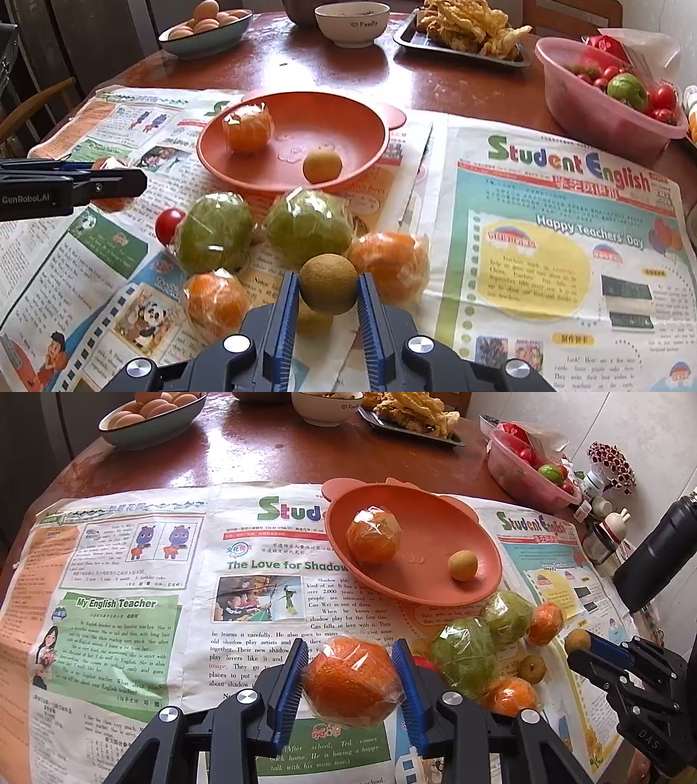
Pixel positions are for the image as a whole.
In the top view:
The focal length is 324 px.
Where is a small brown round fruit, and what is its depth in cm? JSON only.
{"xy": [329, 283], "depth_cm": 11.5}
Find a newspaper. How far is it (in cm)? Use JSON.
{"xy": [568, 278], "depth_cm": 16.3}
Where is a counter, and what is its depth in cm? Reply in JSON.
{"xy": [331, 67], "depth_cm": 39.9}
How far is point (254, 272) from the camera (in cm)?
19.2
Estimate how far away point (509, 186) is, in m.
0.223
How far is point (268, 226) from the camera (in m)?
0.177
